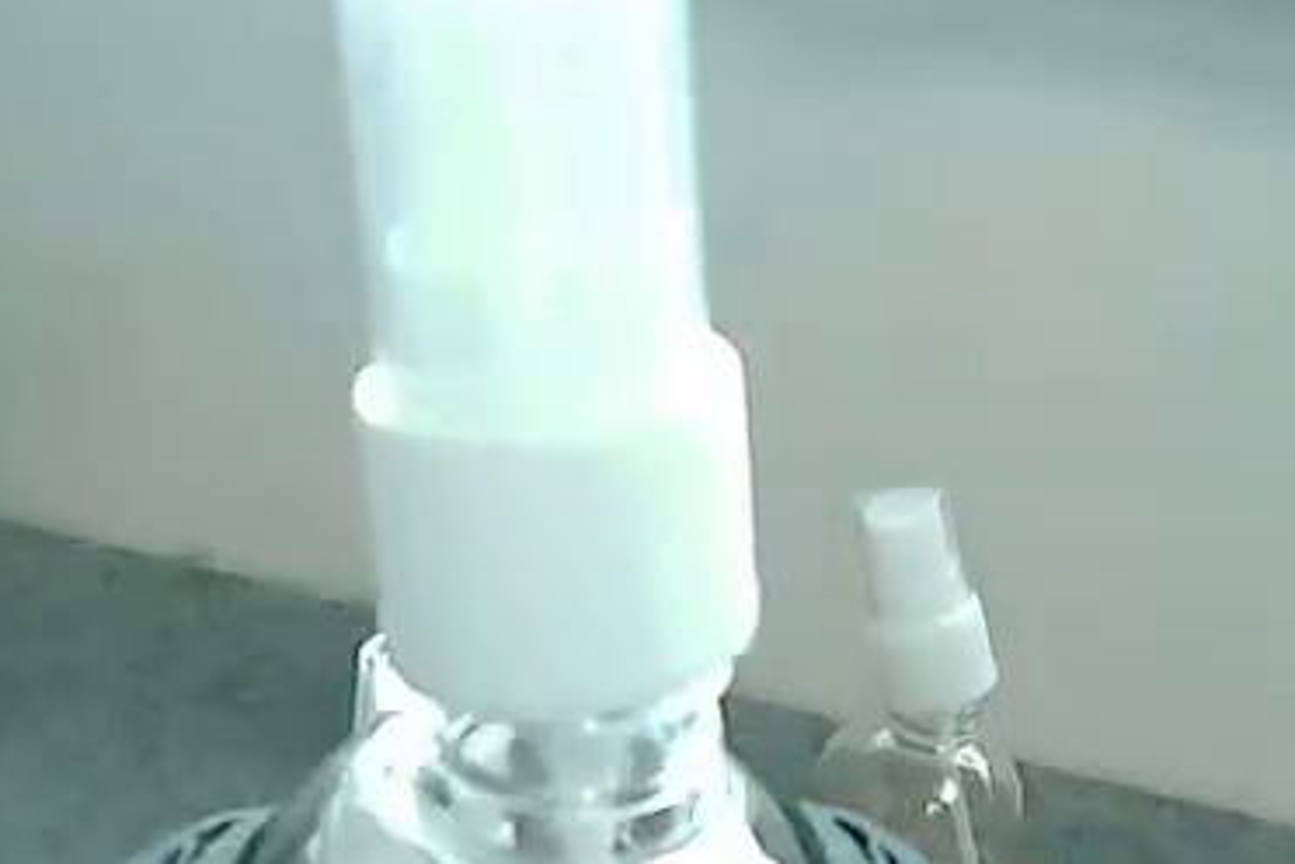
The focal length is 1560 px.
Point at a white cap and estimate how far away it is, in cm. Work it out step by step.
Location: (548, 402)
Edge pixels: (374, 321), (699, 285)
Apparent size = √((699 − 374)² + (321 − 285)²) = 327 px
True size ≈ 1.8 cm
Depth = focal length × true size ÷ apparent size = 1560 × 1.8 ÷ 327 = 8.6 cm
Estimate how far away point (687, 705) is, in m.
0.096
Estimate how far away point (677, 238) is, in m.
0.087
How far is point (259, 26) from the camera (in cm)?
46.5
